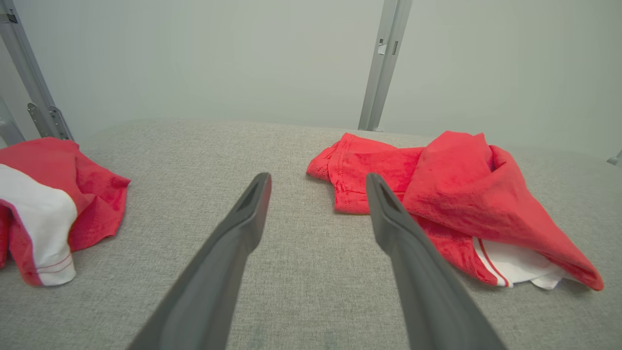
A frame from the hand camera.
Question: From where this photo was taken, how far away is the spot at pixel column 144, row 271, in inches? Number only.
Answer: 7.2

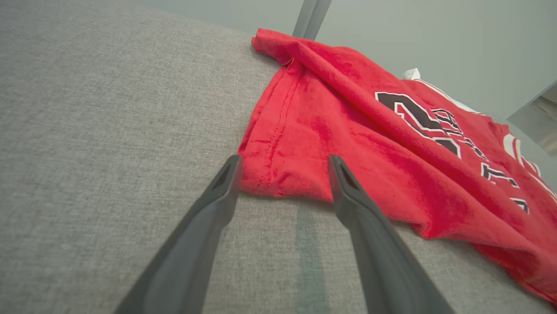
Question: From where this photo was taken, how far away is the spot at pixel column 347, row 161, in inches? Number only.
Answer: 5.5

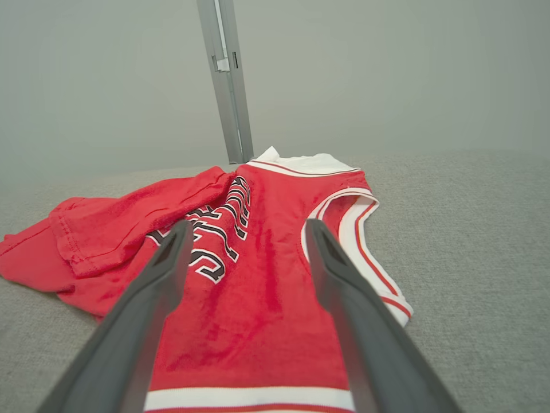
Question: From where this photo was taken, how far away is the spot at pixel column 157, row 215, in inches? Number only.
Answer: 10.8

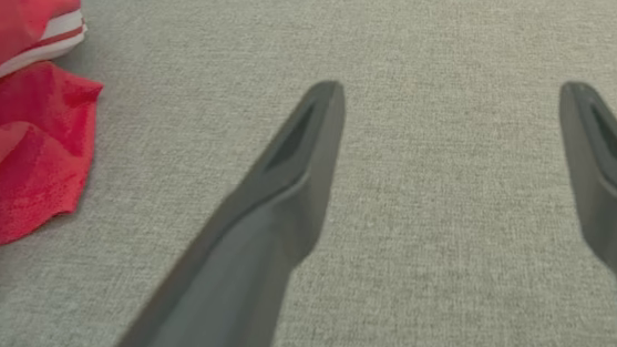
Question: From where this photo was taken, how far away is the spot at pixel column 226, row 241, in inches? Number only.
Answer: 3.0

